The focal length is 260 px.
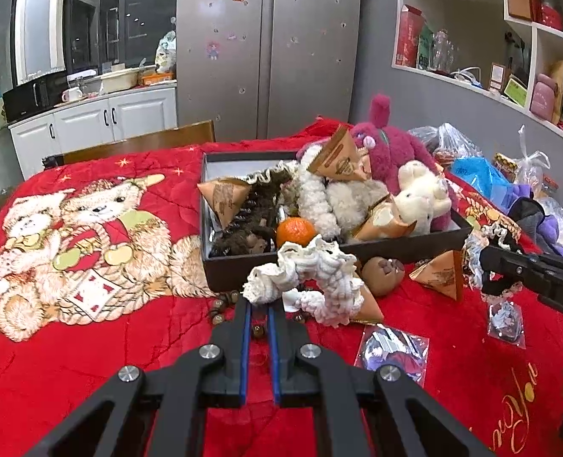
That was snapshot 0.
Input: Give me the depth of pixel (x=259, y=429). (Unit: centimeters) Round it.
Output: About 12 cm
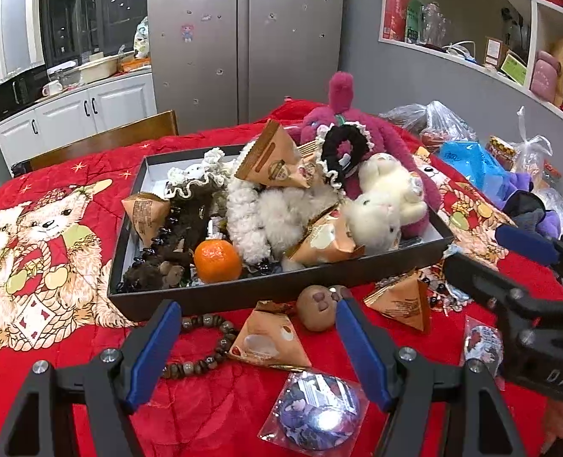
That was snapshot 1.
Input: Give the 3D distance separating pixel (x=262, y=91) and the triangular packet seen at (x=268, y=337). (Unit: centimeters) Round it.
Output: About 121 cm
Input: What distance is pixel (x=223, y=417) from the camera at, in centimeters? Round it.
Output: About 13 cm
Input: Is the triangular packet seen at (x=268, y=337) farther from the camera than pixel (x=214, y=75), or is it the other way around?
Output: Pixel (x=214, y=75)
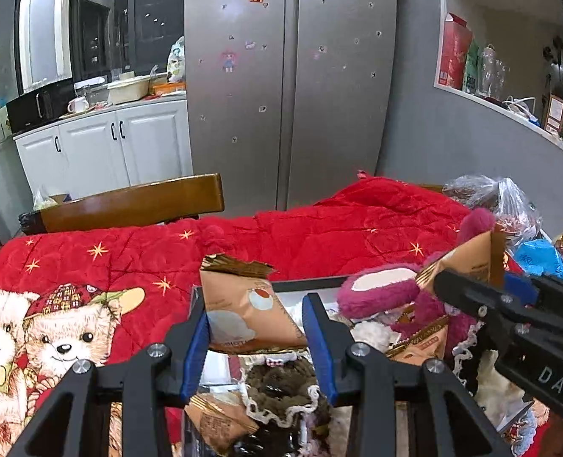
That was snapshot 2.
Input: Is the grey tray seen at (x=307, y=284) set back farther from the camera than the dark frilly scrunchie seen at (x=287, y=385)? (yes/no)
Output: Yes
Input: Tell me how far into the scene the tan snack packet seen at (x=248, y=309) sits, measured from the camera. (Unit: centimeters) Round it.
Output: About 10 cm
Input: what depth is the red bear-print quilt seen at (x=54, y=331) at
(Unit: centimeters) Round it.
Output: About 19 cm
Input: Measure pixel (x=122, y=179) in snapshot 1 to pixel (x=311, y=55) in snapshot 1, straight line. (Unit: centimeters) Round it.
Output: About 112 cm
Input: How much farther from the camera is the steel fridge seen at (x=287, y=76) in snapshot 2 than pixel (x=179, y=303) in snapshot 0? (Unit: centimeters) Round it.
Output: 73 cm
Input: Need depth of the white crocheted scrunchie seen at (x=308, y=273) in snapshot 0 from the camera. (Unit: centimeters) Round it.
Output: About 12 cm
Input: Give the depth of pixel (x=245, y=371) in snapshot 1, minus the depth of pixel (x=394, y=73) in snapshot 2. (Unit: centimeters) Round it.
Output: -85 cm
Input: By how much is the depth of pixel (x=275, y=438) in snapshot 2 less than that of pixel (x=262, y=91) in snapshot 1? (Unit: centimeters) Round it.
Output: 99 cm
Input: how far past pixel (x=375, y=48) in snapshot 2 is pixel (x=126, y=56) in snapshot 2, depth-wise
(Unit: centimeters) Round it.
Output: About 43 cm
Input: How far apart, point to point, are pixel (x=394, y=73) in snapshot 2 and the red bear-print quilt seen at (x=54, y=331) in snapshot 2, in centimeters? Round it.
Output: About 143 cm
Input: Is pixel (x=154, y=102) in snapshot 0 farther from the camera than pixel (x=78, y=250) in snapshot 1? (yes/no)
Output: Yes
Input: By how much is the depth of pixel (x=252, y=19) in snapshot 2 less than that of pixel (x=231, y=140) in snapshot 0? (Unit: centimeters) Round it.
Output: 50 cm
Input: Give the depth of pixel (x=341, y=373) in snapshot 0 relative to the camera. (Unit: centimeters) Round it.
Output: About 7 cm
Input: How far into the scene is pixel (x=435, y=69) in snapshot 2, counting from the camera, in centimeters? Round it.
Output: About 77 cm
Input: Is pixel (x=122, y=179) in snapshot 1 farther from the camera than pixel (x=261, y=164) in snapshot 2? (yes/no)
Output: No
